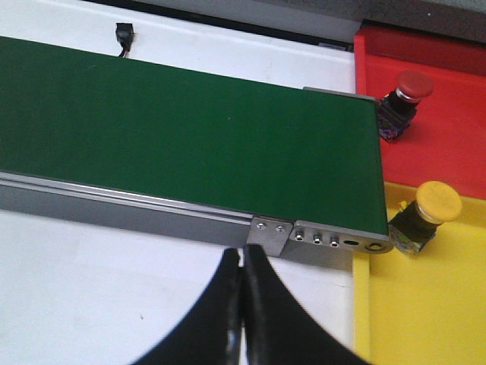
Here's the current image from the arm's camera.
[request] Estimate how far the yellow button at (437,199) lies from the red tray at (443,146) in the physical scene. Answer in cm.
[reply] 16.5 centimetres
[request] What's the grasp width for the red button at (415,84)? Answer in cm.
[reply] 3.5 centimetres
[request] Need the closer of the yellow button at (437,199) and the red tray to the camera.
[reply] The yellow button
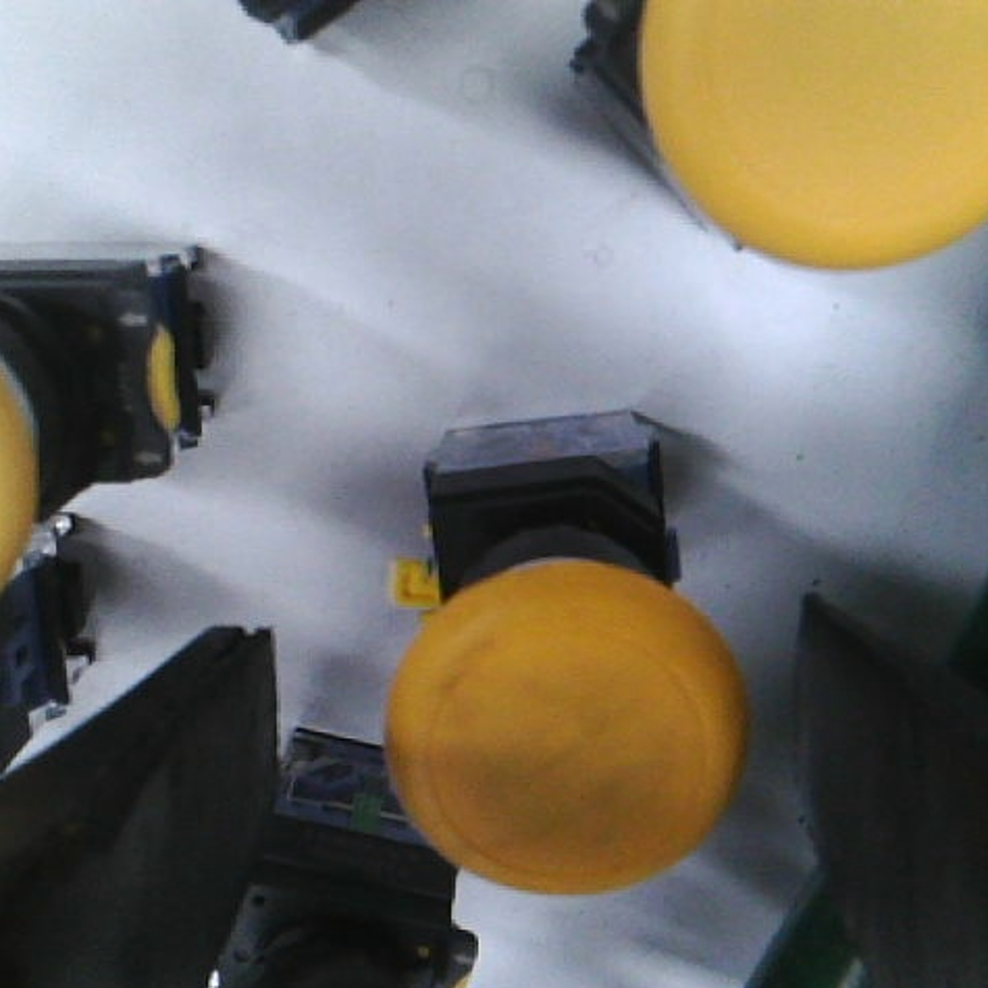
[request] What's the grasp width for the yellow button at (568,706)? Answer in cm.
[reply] 3.7 centimetres
